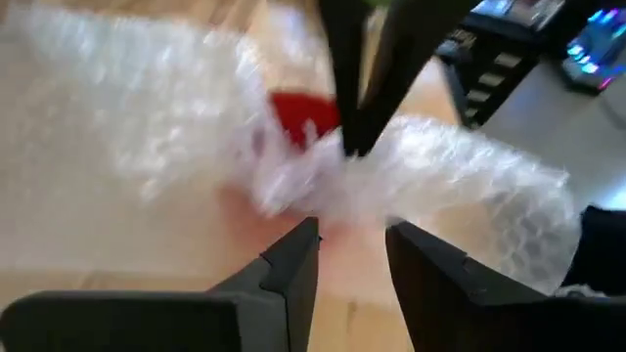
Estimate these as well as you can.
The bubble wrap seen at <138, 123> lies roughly 24.0 cm from the fingertips.
